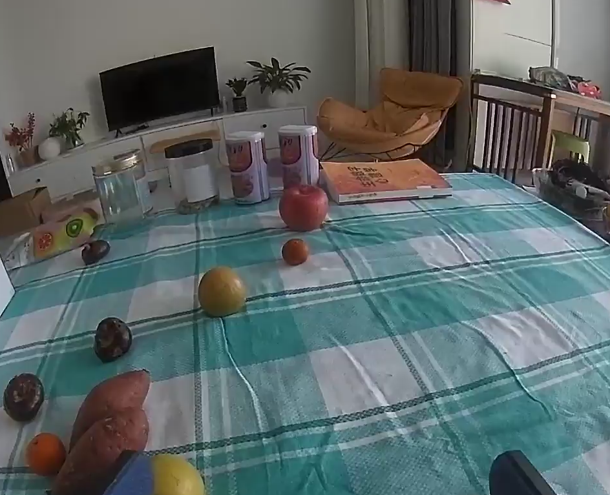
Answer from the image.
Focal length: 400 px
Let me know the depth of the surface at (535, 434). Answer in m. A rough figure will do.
Around 0.23 metres.

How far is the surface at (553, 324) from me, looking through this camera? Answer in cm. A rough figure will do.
Depth: 34 centimetres.

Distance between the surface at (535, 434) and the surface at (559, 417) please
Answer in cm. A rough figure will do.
Estimated: 3 centimetres.

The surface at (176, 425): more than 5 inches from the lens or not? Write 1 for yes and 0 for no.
1

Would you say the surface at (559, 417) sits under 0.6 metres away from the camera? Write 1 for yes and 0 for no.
1

